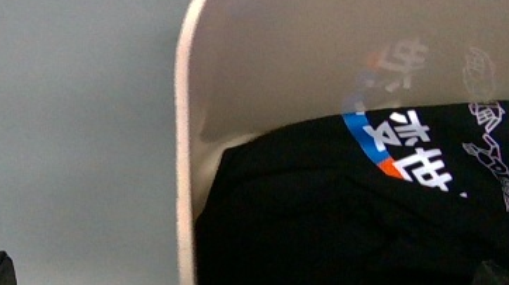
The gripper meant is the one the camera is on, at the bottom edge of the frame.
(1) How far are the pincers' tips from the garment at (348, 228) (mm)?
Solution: 211 millimetres
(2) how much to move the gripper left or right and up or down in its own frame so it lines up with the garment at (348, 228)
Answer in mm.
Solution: right by 76 millimetres; down by 108 millimetres
